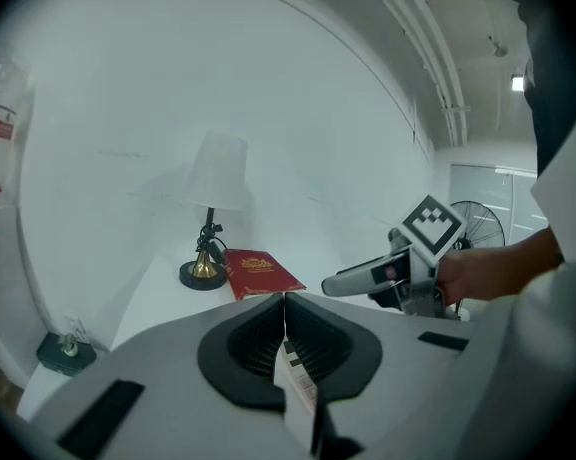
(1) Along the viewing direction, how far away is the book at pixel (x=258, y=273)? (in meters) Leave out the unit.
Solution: 0.420
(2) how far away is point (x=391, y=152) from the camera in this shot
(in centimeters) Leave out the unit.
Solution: 96.6
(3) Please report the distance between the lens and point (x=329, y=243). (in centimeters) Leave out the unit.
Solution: 77.9
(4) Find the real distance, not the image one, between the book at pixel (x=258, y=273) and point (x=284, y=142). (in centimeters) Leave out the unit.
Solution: 49.0
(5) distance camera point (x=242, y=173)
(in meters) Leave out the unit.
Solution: 0.340
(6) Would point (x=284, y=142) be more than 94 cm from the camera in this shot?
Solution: no
